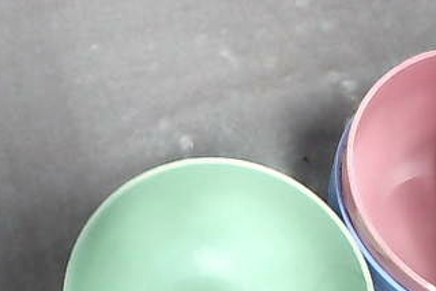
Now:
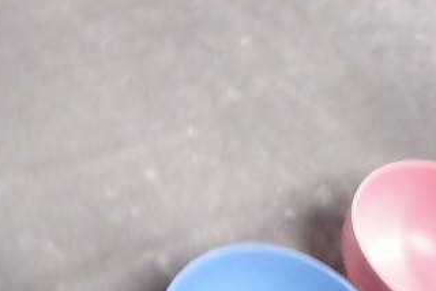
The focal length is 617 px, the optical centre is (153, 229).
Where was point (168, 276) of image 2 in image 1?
[351, 102]
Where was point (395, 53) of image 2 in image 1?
out of view
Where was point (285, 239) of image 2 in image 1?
out of view
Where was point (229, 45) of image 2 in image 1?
out of view
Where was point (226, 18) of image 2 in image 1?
out of view
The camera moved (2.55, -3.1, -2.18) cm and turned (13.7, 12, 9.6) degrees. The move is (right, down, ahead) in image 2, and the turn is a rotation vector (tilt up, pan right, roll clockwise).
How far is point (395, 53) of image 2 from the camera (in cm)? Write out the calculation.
Same point in image 1: out of view, so can't triangulate
Depth ≈ 71.3 cm
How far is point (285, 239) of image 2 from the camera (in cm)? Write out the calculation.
Same point in image 1: out of view, so can't triangulate
Depth ≈ 52.5 cm
